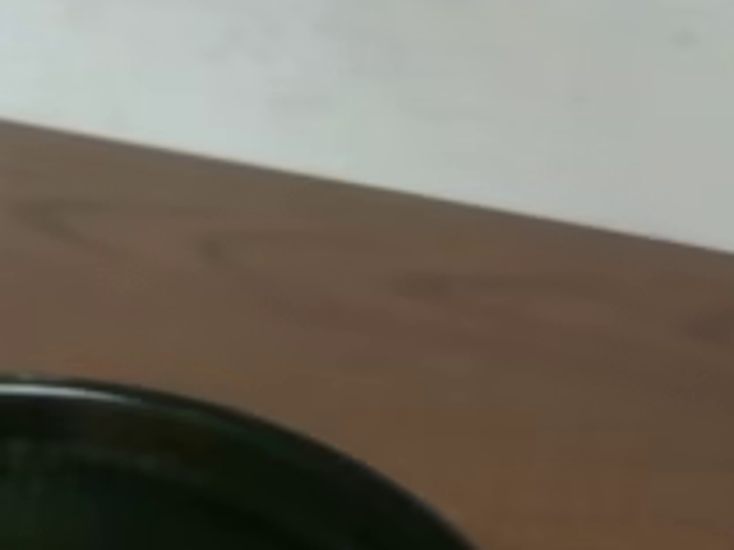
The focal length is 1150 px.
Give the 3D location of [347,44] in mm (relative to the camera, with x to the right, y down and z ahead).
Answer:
(-7, -116, 597)

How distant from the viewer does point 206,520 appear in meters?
0.372

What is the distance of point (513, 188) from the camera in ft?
1.972

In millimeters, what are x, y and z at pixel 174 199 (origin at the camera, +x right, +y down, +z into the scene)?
(-95, -38, 612)

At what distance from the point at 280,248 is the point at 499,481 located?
7.97 inches

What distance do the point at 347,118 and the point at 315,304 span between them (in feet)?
0.441

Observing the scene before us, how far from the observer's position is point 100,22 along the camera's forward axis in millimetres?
636

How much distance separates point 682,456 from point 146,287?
0.248 m

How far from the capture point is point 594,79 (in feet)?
1.851

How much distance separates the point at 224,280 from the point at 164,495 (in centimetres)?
17.0

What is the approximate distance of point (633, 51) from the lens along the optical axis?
554 mm

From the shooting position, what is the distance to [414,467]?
0.415 metres

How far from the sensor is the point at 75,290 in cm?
52.1

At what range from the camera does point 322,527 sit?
36.8 centimetres

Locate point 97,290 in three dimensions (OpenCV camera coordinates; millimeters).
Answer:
(-115, 8, 522)

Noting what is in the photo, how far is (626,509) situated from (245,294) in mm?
208

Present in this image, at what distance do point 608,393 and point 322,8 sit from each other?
252 millimetres

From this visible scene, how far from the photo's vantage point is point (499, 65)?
57.6cm
